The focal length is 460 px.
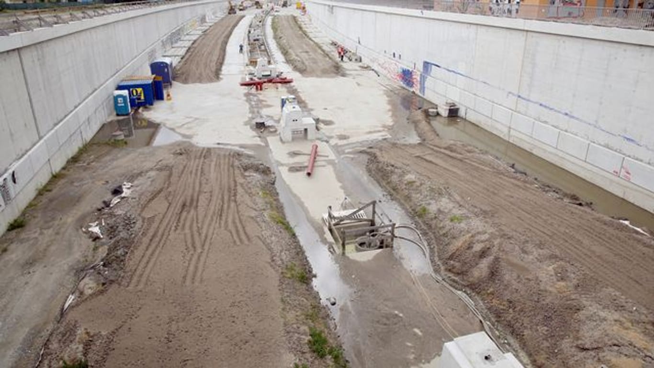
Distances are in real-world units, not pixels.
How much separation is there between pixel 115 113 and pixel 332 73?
1999 cm

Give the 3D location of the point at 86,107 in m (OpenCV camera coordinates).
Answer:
(-12.67, -4.06, 24.39)

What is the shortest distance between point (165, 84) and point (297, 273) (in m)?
27.9

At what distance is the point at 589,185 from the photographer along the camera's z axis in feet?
64.2

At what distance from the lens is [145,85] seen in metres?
30.9

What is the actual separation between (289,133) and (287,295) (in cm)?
1347

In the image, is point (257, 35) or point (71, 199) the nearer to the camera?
point (71, 199)

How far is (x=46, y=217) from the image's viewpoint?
1570 cm

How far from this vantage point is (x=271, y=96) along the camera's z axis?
34062mm

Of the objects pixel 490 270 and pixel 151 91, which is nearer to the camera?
pixel 490 270

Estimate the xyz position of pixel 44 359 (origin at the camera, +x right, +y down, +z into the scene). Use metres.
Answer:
(-5.90, 3.67, 9.66)

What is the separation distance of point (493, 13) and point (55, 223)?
80.5ft

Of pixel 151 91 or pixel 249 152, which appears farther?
pixel 151 91

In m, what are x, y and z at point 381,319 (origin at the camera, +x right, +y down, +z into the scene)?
(1.43, 3.55, 12.12)

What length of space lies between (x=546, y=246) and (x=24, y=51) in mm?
20005

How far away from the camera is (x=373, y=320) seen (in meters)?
12.1

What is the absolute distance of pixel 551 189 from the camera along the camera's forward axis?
18750mm

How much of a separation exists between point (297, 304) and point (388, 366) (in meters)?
2.65

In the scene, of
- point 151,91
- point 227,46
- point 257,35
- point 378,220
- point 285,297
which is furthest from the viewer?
point 257,35

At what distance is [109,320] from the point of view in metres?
10.5

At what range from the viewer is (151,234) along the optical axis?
14555mm

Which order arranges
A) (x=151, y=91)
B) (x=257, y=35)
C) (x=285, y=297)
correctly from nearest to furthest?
(x=285, y=297) < (x=151, y=91) < (x=257, y=35)

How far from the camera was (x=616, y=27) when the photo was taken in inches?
720
